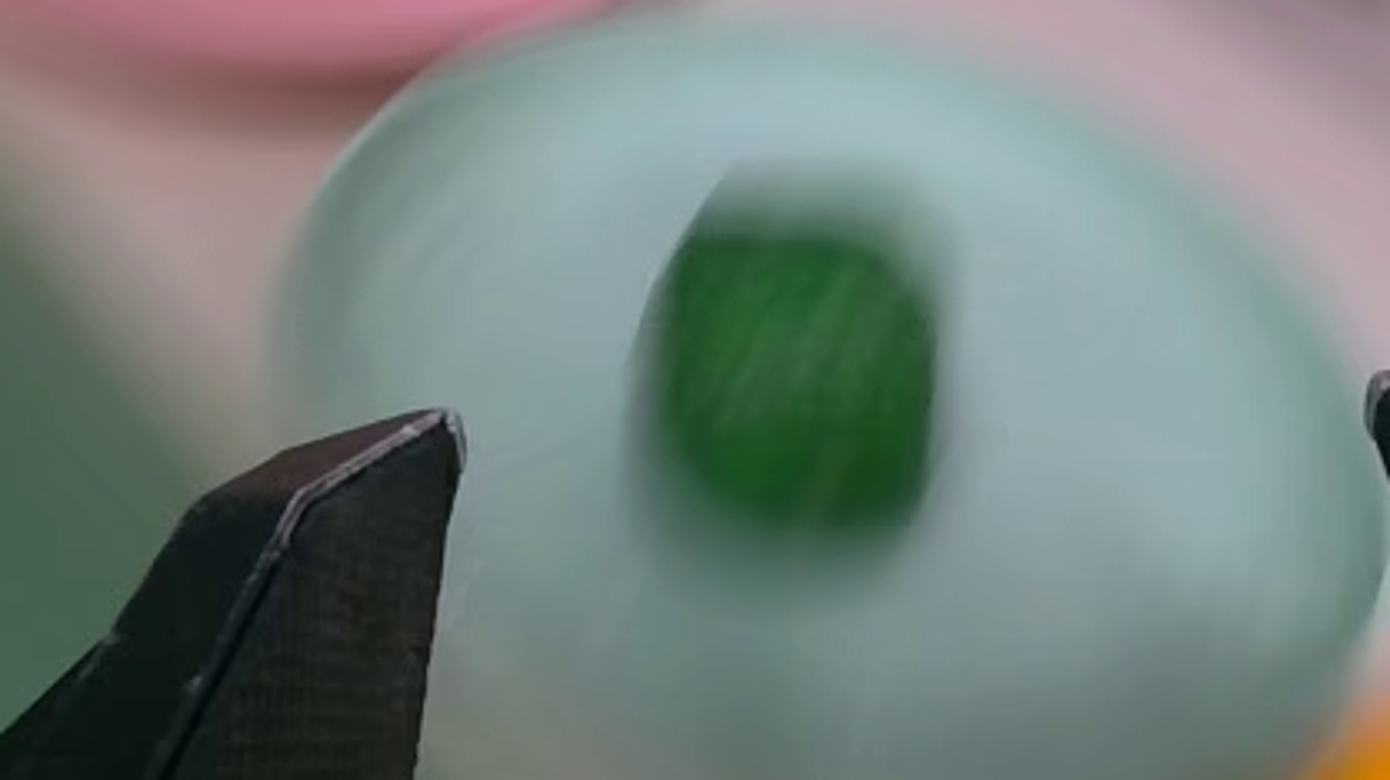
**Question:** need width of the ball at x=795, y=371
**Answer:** ~1.8 inches.

